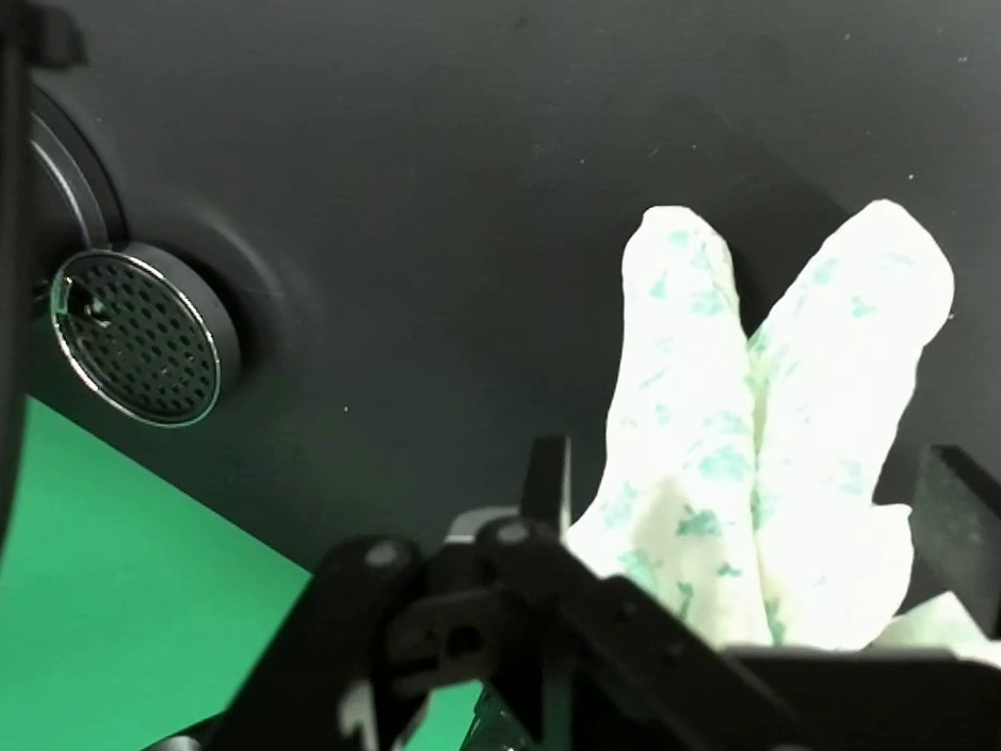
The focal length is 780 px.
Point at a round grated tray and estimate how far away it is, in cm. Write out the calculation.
Pixel: (141, 335)
Edge pixels: (70, 258), (215, 403)
Apparent size = sqrt((215 - 70)^2 + (403 - 258)^2) = 205 px
Real size ≈ 9.0 cm
Depth = focal length * real size / apparent size = 780 * 9.0 / 205 = 34.2 cm
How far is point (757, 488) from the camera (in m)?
0.209
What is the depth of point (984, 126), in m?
0.263
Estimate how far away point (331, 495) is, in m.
0.434
